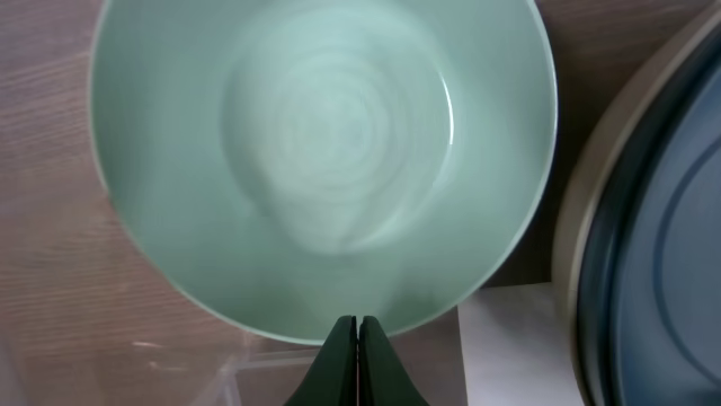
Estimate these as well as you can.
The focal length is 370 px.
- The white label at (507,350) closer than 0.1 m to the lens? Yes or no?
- no
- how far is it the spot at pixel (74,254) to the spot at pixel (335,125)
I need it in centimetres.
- 14.2 cm
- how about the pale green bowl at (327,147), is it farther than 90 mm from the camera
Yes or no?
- yes
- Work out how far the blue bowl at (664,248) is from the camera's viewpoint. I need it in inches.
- 4.9 in
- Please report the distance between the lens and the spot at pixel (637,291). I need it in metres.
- 0.125 m
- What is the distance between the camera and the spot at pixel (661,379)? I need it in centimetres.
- 13.0 cm
